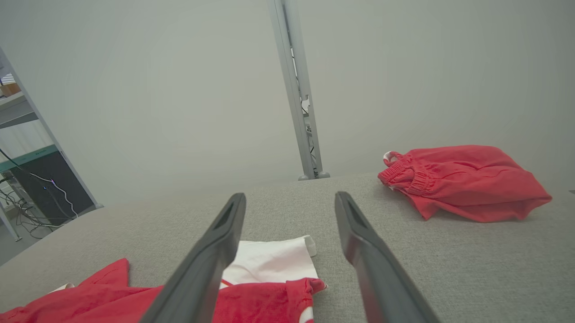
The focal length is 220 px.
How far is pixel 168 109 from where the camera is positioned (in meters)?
0.75

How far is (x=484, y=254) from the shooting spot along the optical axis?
0.22 metres

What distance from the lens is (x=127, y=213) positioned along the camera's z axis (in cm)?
52.3

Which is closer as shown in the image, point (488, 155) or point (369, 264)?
point (369, 264)

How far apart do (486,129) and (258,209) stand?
704 millimetres

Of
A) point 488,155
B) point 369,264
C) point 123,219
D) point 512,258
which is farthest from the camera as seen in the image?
point 123,219

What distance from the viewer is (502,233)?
0.24 meters

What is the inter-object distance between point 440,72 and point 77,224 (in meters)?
1.03

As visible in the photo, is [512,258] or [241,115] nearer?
[512,258]

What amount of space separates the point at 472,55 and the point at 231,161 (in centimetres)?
77.3

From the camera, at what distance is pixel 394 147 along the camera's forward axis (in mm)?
709

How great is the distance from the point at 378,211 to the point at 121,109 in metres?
0.88

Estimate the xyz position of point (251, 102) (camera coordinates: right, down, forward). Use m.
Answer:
(-0.114, -0.183, 0.711)

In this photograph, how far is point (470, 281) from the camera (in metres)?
0.20

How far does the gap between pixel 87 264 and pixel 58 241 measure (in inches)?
8.79

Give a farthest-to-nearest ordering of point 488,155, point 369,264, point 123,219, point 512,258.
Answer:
point 123,219 > point 488,155 > point 512,258 > point 369,264

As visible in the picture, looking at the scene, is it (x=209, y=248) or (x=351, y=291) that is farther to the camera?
(x=351, y=291)

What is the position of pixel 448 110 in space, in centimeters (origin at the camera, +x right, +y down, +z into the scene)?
(46.5, -14.1, 63.3)

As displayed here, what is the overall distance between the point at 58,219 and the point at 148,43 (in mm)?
1207

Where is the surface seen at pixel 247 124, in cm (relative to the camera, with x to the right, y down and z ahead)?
(-13.2, -11.7, 74.1)

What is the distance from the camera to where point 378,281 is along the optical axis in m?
0.07

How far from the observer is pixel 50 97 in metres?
0.77

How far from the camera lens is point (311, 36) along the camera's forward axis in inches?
24.13
